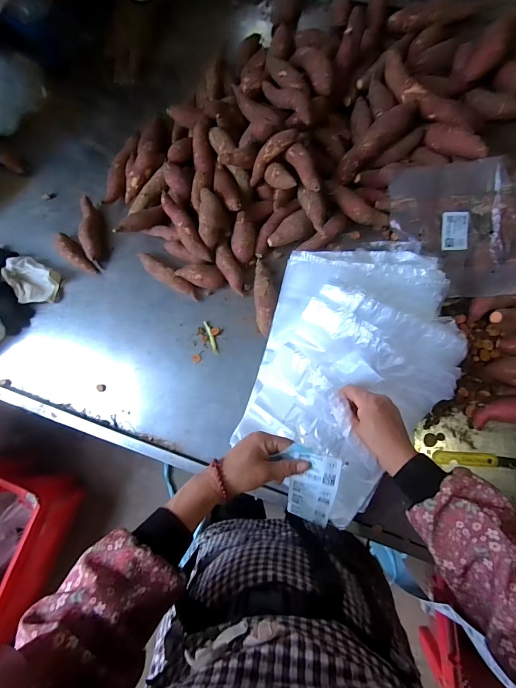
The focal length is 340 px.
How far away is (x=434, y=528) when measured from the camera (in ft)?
1.143

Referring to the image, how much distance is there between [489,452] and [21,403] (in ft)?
2.596

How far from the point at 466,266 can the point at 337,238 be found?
8.36 inches

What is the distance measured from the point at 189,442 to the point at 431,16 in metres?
0.881

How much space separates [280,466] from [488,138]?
67.2cm

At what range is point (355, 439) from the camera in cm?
42.1

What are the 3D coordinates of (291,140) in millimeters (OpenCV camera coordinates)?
(54, -331, 549)

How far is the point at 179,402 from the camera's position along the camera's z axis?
0.583m

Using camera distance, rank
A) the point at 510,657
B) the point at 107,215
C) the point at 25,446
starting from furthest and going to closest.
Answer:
the point at 25,446
the point at 107,215
the point at 510,657

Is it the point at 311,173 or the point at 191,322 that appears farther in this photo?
the point at 191,322

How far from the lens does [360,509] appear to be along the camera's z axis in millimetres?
506

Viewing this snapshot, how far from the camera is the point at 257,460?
0.406 m

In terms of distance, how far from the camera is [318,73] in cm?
58.6

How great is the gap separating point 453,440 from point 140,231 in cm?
65.3

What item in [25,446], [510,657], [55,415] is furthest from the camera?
[25,446]

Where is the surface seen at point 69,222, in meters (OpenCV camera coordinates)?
(-0.401, -0.257, 0.716)

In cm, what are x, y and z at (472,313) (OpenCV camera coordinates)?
(33.8, -4.8, 53.2)

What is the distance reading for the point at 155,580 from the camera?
324 mm

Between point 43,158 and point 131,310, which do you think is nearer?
point 131,310

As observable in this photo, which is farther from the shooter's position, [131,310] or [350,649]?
[131,310]

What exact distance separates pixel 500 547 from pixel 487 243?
44.0 cm

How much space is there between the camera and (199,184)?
594 millimetres

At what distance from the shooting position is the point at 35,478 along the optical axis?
129.1cm
